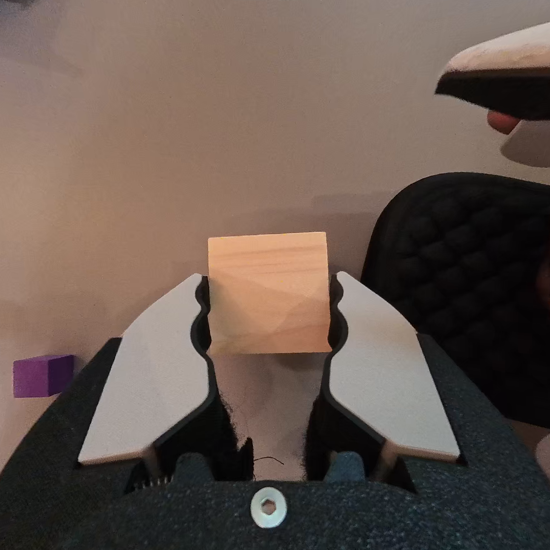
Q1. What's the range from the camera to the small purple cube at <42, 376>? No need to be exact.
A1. approx. 16 centimeters

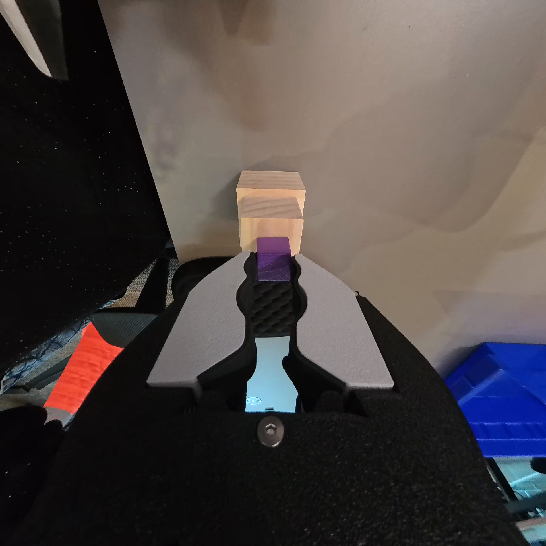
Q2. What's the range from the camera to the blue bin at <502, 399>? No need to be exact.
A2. approx. 49 centimeters

